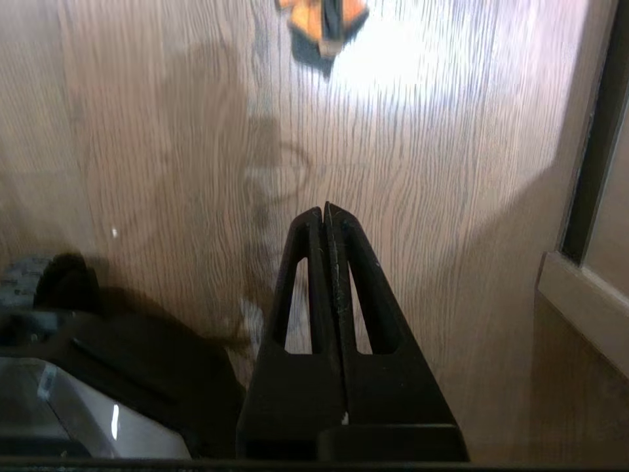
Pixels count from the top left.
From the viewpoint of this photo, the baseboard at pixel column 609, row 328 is 45.2 centimeters away.
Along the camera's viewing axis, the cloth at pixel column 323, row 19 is 42.2 centimeters out.
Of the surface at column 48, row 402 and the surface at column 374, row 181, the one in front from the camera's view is the surface at column 48, row 402.
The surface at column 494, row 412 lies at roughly 68.7 centimeters from the camera.
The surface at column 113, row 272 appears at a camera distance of 56.9 centimeters.
